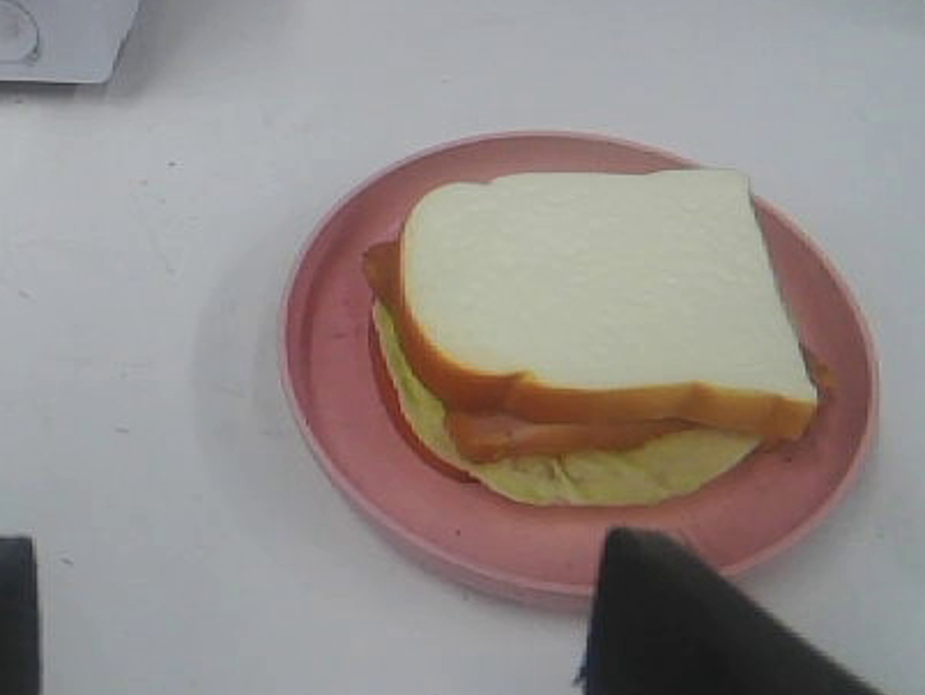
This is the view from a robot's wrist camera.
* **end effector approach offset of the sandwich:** 253 mm.
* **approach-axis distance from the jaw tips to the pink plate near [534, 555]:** 228 mm.
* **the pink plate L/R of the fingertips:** Right.
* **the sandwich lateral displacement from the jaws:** 96 mm right.
